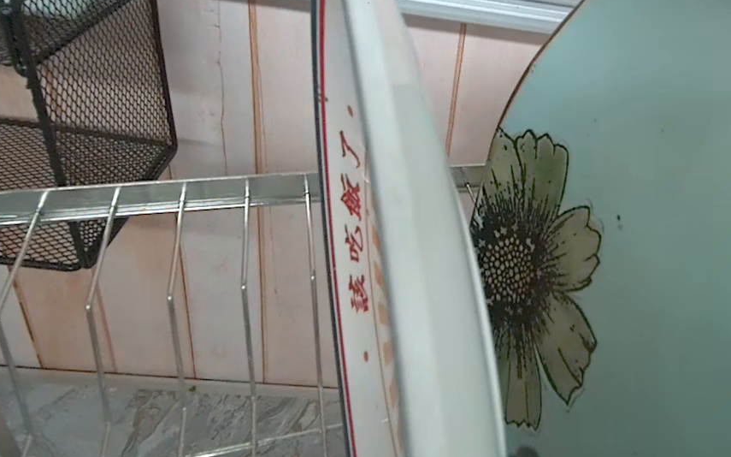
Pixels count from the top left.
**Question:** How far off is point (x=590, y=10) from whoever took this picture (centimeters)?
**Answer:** 15.2

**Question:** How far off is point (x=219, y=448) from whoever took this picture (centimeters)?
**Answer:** 53.9

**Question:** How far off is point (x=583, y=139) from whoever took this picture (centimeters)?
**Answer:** 17.0

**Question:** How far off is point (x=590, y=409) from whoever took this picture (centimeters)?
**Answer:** 17.2

